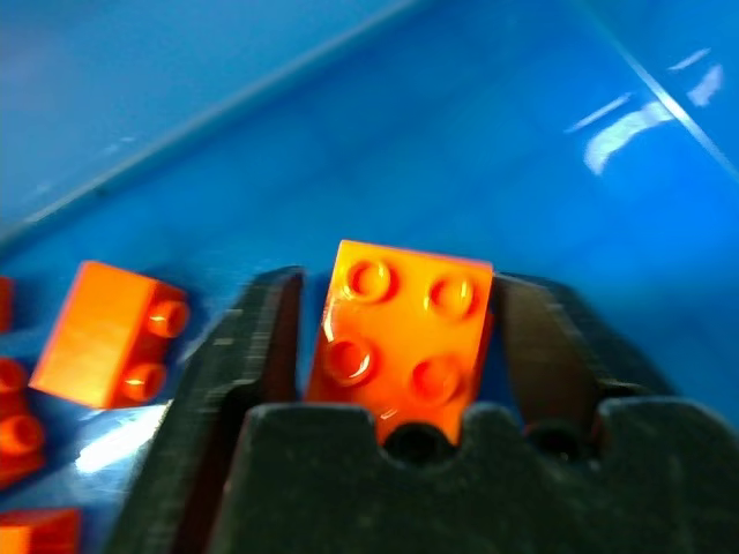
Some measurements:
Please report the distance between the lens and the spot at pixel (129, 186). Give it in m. 0.127
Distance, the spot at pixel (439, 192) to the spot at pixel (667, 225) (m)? 0.056
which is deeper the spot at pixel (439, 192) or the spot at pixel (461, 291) spot at pixel (439, 192)
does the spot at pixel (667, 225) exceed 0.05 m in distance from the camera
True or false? true
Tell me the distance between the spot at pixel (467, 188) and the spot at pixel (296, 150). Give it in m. 0.047
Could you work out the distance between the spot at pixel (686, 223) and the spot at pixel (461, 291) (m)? 0.063
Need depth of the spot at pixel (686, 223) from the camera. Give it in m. 0.109
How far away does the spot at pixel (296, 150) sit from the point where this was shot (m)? 0.124
